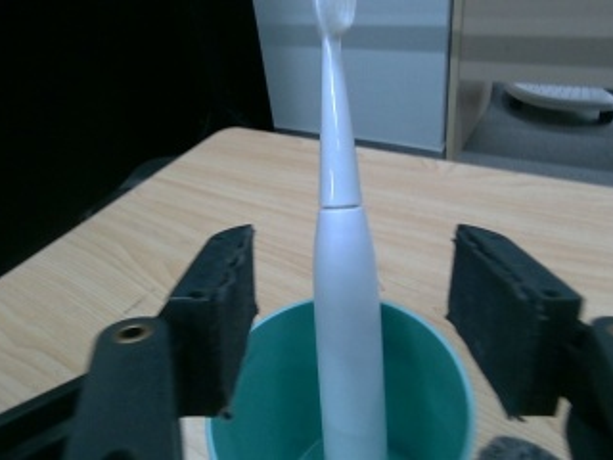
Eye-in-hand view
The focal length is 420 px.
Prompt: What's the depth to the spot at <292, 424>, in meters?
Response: Depth: 0.19 m.

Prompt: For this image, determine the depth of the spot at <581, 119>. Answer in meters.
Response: About 1.62 m.

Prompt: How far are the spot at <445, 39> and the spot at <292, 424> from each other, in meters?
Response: 1.30 m or so.

